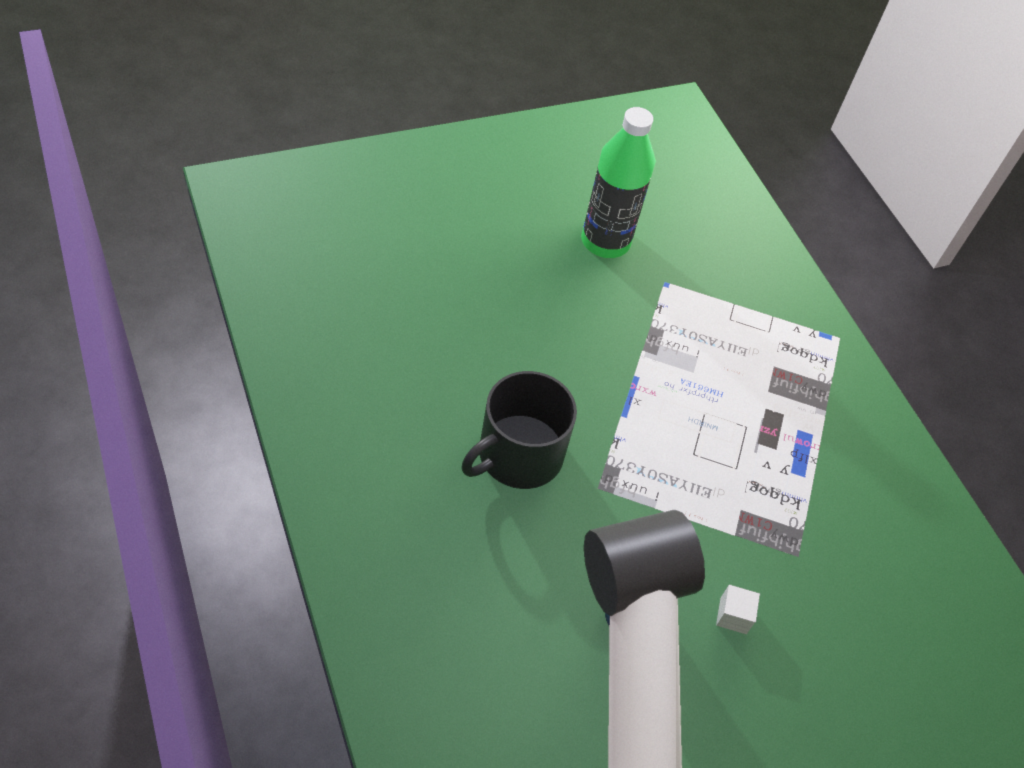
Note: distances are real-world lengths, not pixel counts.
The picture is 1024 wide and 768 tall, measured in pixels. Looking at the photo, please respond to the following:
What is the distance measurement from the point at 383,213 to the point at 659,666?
78.6 cm

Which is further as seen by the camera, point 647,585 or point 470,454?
point 470,454

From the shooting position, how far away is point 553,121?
1427 mm

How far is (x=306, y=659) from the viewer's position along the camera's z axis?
168.0 cm

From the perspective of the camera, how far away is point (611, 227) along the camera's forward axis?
125.8 cm

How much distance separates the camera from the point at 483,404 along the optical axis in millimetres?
1160

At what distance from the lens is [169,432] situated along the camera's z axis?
6.169ft

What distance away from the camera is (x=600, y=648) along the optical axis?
101.9 cm

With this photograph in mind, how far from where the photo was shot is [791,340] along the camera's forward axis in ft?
4.129

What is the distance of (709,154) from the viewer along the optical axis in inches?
56.07

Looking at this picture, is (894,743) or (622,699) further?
(894,743)

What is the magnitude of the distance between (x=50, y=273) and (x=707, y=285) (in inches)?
52.09

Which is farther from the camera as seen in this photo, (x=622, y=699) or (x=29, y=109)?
(x=29, y=109)

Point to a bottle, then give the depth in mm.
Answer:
[620, 187], 1207 mm

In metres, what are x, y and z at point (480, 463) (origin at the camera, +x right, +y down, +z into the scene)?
(-0.031, 0.079, 1.093)

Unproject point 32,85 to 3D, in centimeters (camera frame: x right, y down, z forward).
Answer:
(-46.4, -28.9, 106.7)

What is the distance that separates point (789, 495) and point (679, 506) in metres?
0.119

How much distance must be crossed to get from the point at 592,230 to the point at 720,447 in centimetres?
29.8

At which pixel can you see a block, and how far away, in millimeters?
[737, 609], 1025 millimeters
